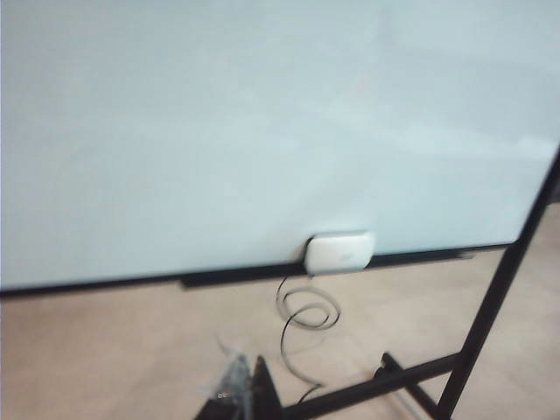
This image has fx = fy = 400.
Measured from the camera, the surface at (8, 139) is 0.41 metres away.
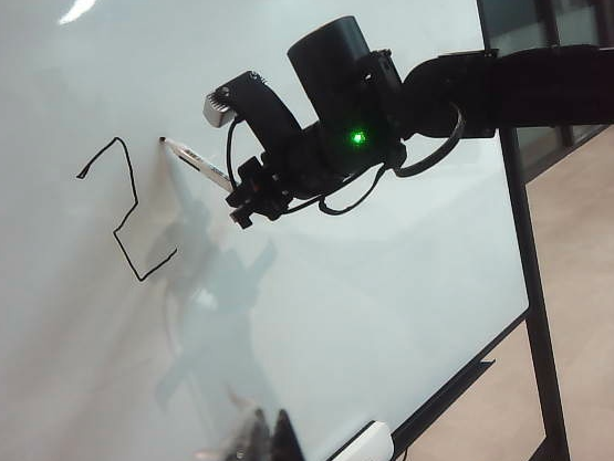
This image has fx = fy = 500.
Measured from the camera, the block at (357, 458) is 0.71 metres away.
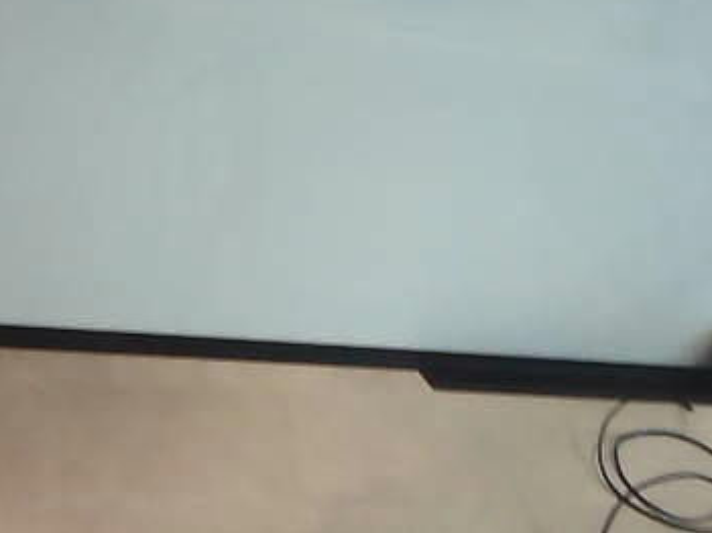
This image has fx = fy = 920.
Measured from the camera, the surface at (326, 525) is 1.39 metres away.
